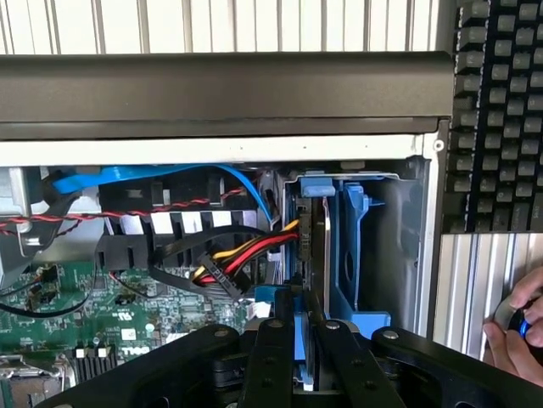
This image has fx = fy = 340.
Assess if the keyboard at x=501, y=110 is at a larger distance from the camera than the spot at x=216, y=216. yes
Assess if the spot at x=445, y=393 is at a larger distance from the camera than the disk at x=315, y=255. no
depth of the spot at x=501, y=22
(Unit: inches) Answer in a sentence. Looking through the camera, the spot at x=501, y=22 is about 10.8 in away.
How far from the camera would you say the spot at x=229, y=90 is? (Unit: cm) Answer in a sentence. The depth of the spot at x=229, y=90 is 14.3 cm.
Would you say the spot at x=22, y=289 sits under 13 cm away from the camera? no
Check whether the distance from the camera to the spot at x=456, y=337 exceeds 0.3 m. yes
